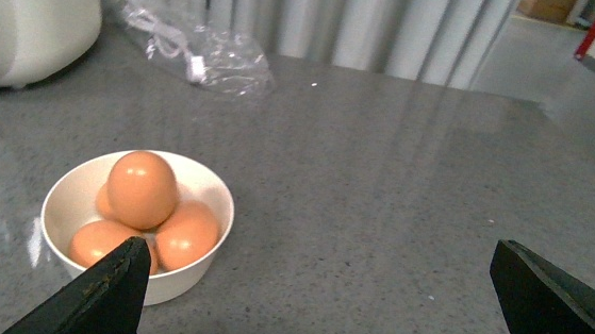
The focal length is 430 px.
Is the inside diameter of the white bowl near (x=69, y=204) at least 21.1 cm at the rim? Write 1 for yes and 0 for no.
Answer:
0
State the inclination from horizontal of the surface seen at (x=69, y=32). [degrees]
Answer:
87 degrees
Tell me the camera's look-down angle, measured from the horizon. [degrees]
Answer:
35 degrees
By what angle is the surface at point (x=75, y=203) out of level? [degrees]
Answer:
68 degrees
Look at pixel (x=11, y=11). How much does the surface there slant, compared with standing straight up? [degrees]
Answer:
1 degree
